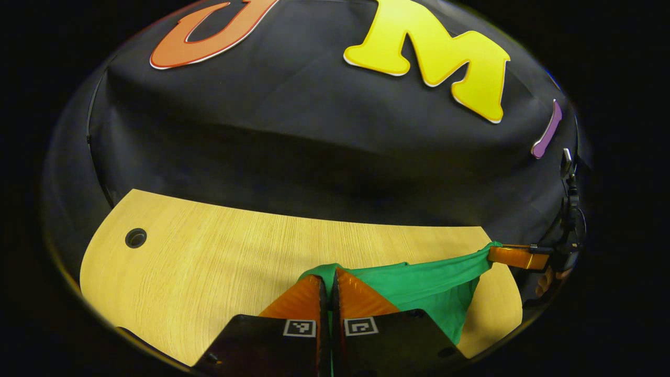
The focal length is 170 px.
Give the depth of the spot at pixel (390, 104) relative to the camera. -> approximately 21.5 centimetres
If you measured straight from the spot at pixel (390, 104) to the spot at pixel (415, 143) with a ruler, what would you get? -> approximately 8.8 centimetres
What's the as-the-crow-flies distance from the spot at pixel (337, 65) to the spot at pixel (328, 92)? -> approximately 5.2 centimetres
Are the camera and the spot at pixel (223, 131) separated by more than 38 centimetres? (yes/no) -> no
